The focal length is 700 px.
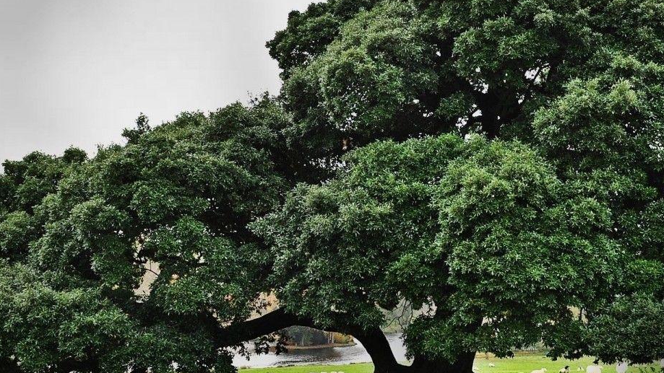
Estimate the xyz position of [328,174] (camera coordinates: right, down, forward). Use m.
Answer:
(-0.04, -0.43, 22.49)

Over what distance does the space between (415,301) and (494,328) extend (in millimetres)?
2020

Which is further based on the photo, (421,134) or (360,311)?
(421,134)

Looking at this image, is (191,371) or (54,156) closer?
(191,371)

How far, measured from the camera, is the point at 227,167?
19832mm

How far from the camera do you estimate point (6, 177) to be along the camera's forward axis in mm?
25361

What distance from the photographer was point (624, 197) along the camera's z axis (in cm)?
1662

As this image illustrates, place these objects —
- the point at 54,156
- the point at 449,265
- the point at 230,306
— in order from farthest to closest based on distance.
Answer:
the point at 54,156, the point at 230,306, the point at 449,265

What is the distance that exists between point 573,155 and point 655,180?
2.17m

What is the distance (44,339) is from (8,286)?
166 cm

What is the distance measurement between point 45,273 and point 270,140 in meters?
6.75

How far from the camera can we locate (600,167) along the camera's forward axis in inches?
646

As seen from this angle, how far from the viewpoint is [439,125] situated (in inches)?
836

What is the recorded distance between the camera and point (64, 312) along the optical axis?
18.5 metres

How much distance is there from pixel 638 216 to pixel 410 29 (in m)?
7.85

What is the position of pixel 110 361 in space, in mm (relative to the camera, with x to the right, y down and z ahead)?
(-5247, 4189, 18779)

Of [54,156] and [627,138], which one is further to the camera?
[54,156]

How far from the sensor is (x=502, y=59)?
17661 mm

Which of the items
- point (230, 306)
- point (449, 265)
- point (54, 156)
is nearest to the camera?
point (449, 265)

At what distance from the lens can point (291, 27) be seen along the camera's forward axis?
81.8 feet

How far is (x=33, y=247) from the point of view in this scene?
68.1 feet

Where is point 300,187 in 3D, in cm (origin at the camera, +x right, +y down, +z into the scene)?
(-77, 0, 1900)

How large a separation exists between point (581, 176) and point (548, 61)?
4.17 metres
